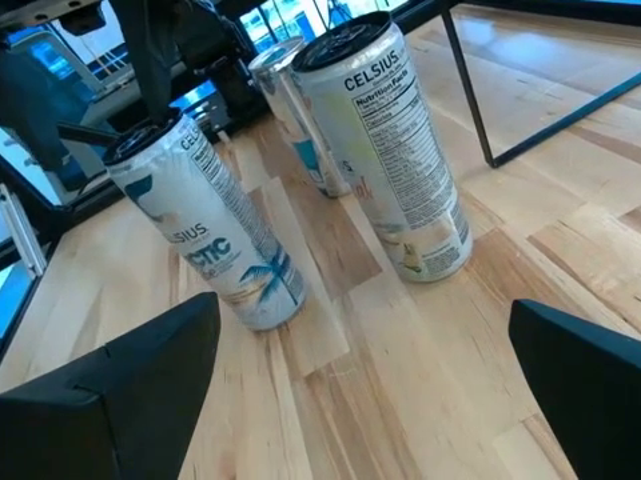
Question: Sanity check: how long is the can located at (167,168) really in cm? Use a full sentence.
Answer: The estimated length of the can located at (167,168) is 15.7 cm.

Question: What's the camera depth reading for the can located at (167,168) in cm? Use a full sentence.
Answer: The distance between the camera and the can located at (167,168) comes out to 22.8 cm.

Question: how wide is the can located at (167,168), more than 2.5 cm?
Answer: Yes

